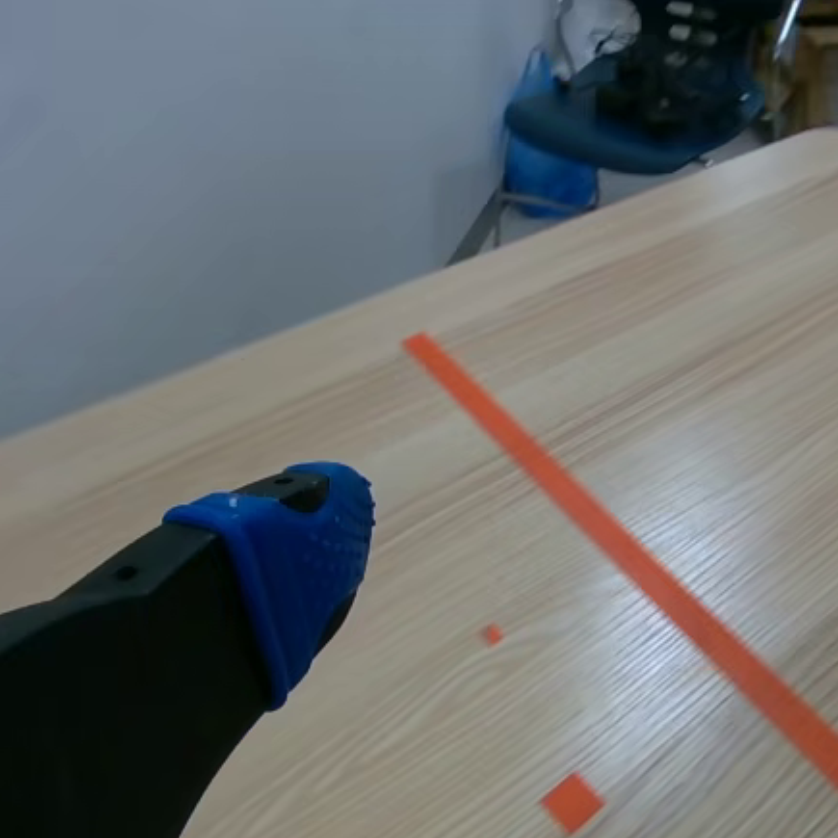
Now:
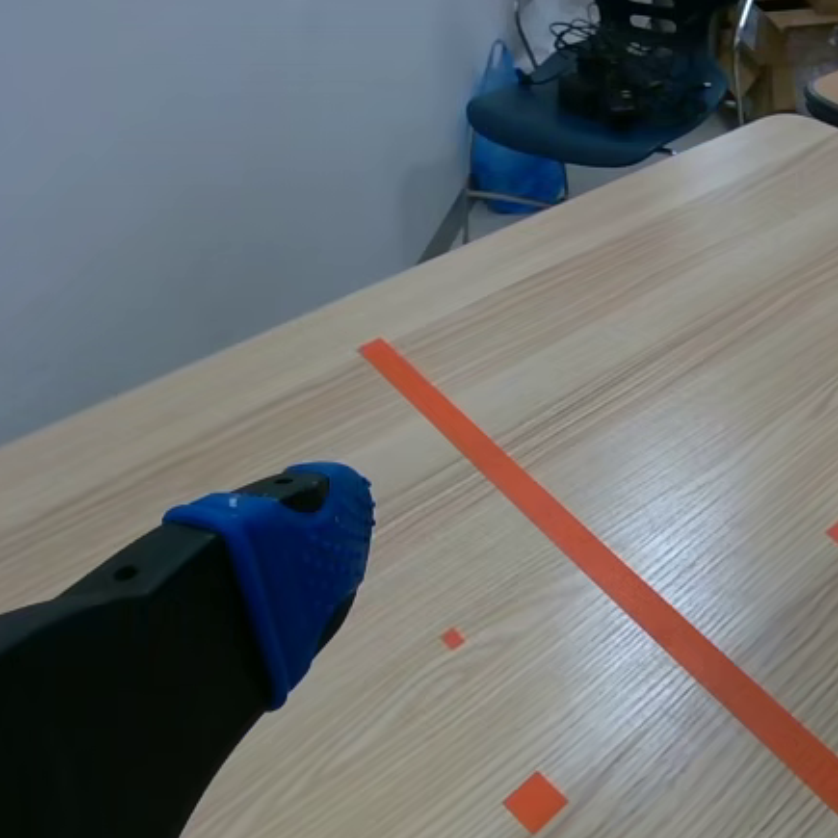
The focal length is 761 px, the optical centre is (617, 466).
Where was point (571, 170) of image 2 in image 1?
[604, 177]
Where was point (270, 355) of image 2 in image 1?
[314, 344]
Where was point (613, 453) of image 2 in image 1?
[654, 457]
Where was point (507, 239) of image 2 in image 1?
[545, 242]
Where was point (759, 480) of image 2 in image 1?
[801, 491]
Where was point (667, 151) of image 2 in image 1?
[702, 162]
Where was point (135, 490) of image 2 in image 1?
[179, 472]
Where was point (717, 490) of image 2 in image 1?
[759, 498]
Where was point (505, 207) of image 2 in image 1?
[537, 211]
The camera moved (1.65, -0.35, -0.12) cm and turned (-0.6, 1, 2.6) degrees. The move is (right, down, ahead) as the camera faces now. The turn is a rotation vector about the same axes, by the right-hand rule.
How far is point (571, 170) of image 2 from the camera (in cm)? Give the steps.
In image 1: (604, 177)
Lens distortion: small
Without the rotation = (604, 177) rotated by (0.6, -1, -2.6) degrees = (577, 169)
Parallax in x = 577 − 571 = 6 px, too small to triangulate
Depth by eye ≈ 203.2 cm
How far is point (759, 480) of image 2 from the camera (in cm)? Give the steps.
In image 1: (801, 491)
Lens distortion: small
Without the rotation = (801, 491) rotated by (0.6, -1, -2.6) degrees = (788, 475)
Parallax in x = 788 − 759 = 29 px
Pixels from centre = 788 − 617 = 171 px
Depth = (focal length × move right − pixels from centre × move ahead) / parallax = (761 × 1.65 − 171 × (-0.12)) / 29 = (1255.65 − (-20.52)) / 29 = 1276.17 / 29 = 44.0 cm
